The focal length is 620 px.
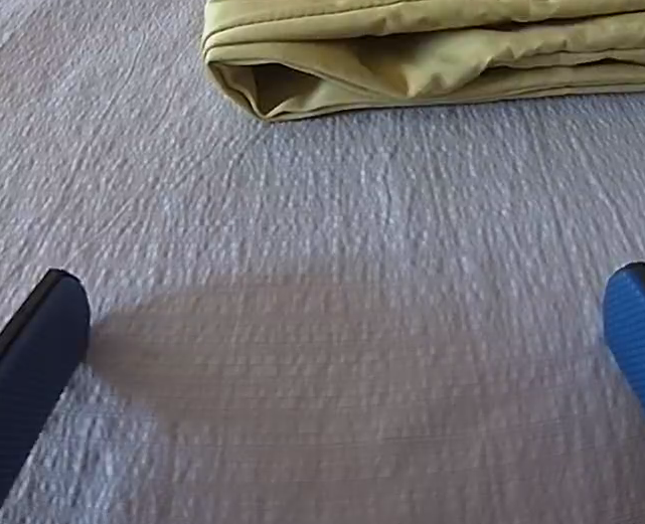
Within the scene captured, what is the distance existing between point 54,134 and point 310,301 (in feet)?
0.309

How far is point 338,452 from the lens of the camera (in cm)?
10.7

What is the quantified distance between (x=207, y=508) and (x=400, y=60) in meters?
0.119

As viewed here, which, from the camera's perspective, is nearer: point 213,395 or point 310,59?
point 213,395

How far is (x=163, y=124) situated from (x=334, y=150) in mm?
50

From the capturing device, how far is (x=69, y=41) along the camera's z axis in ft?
0.644

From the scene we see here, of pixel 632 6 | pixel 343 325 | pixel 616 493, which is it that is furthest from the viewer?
pixel 632 6

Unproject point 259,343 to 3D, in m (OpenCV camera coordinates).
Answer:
(-0.012, 0.016, 0.122)

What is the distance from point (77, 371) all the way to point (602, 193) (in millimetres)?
126

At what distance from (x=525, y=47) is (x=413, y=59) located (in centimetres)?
3.1

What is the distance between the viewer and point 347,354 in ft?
0.393

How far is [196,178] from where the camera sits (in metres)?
0.152

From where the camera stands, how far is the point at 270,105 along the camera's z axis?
16.2 cm

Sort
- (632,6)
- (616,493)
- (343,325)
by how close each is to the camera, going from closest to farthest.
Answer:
(616,493), (343,325), (632,6)

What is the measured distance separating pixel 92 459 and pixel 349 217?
0.253 feet

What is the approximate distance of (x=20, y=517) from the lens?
3.87 inches

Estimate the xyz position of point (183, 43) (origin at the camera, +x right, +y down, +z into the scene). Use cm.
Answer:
(-4.7, -7.1, 19.3)

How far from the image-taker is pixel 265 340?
122 millimetres

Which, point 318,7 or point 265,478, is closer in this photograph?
point 265,478

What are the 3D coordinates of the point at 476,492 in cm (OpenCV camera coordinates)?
(2.6, 4.1, 10.1)

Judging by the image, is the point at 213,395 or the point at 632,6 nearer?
the point at 213,395

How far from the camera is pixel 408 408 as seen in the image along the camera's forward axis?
0.112 meters

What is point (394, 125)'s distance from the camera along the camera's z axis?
0.162 meters
